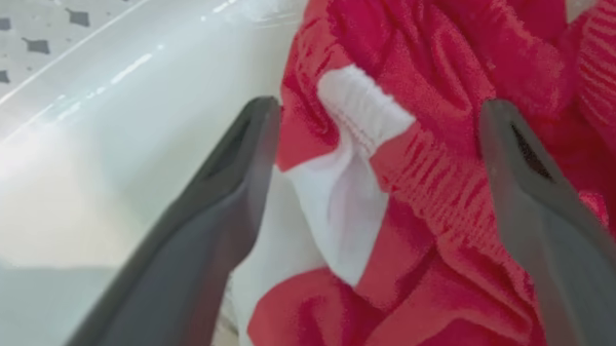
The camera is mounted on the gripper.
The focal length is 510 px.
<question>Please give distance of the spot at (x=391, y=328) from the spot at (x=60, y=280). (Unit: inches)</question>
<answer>around 4.0 inches</answer>
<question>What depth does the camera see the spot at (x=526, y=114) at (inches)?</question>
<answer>around 4.5 inches</answer>
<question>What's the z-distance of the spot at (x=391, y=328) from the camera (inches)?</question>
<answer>around 5.4 inches</answer>
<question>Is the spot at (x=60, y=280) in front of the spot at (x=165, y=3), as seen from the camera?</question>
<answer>no</answer>
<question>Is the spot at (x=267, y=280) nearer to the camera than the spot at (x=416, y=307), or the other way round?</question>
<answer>the spot at (x=416, y=307)</answer>
